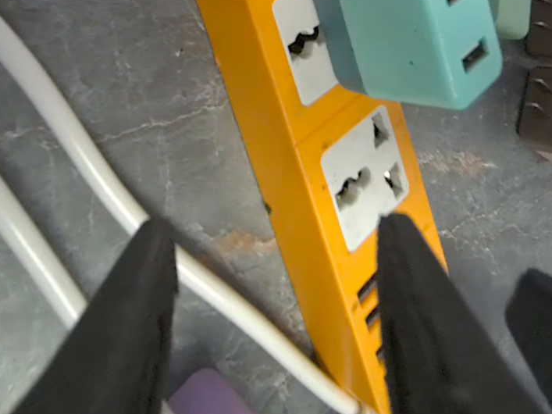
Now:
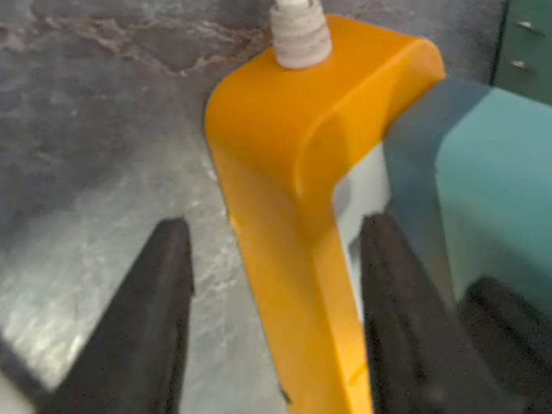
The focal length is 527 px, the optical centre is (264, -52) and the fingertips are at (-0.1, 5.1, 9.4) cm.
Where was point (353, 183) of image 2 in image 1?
[288, 8]
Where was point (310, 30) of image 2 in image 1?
out of view
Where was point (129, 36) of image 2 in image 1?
out of view
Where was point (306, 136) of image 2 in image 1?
out of view
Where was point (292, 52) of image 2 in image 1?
out of view
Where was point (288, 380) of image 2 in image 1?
[266, 190]
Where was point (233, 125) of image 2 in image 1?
out of view
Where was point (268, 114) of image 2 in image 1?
out of view
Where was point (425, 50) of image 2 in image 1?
out of view
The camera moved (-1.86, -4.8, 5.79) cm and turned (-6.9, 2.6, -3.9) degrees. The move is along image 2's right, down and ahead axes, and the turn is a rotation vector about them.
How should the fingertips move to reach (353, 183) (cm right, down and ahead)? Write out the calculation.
Same point in image 1: (288, 8)
Lens distortion: small
Without the rotation = (288, 8) rotated by (6.9, -2.6, 3.9) degrees = (262, -55)
Disparity in y = -55 − 183 = -238 px
Pixels from centre = -55 − (-52) = -3 px
Depth = (focal length × move down − pixels from centre × move ahead) ÷ disparity = (527 × (-4.8) − (-3) × 5.79) ÷ (-238) = (-2529.6 − (-17.37)) ÷ (-238) = -2512.23 ÷ (-238) = 10.6 cm
Right of the camera ≈ 1.8 cm
Down from the camera ≈ 4.4 cm
Offset = (right, down, depth) − fingertips = (1.8, 4.4, 10.6) − (-0.1, 5.1, 9.4) = (1.9, -0.7, 1.2) cm
Between the fingers? maybe
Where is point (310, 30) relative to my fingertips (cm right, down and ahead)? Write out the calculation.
Same point in image 1: out of view, so can't triangulate
Depth ≈ 11.7 cm
Right of the camera = (x − centre x) × depth ÷ focal length = (310 − 264) × 11.7 ÷ 527 = 1.0 cm
Down from the camera = (y − centre y) × depth ÷ focal length = (30 − (-52)) × 11.7 ÷ 527 = 1.8 cm
Offset = (right, down, depth) − fingertips = (1.0, 1.8, 11.7) − (-0.1, 5.1, 9.4) = (1.1, -3.3, 2.3) cm
Between the fingers? no
